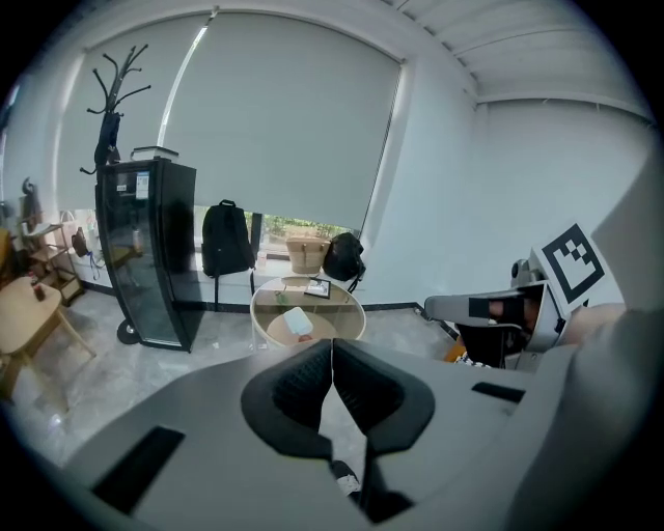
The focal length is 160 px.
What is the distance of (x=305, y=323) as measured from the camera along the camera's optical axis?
2.151ft

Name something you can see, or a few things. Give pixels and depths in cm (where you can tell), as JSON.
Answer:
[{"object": "backpack", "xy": [224, 238], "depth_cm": 96.8}, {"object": "coat stand", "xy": [109, 93]}, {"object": "black cabinet", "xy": [145, 249]}]

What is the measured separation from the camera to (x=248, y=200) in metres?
1.09

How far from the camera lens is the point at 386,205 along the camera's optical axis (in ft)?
4.07

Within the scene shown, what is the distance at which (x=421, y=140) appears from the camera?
1089 mm

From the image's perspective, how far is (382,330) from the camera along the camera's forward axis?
1470 mm

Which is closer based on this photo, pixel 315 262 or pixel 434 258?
pixel 315 262

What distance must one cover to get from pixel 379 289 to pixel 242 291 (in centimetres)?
129.7

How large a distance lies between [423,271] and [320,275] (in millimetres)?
1227

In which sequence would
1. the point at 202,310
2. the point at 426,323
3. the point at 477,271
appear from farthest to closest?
the point at 426,323 > the point at 477,271 > the point at 202,310

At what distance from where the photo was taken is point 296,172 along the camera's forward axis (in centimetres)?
113.1

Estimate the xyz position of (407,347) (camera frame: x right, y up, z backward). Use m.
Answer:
(0.687, -0.807, -1.291)

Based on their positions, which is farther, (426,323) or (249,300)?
(426,323)

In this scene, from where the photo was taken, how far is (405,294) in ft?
5.86

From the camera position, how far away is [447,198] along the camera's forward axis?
141.0cm

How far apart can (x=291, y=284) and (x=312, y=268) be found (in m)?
0.35

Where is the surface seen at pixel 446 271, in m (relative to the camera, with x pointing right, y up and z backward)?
(1.426, -0.115, -1.744)

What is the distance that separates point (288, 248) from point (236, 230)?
424 millimetres
